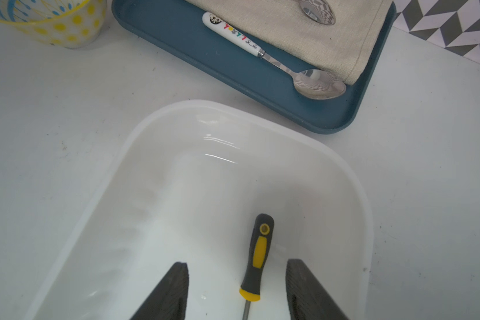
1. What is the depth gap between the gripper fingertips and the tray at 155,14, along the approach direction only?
22.4 centimeters
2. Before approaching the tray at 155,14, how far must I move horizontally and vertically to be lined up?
Left: 8.6 centimeters and up: 12.5 centimeters
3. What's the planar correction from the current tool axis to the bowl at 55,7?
Left: 20.9 centimeters and up: 13.2 centimeters
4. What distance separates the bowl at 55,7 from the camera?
23.8 centimeters
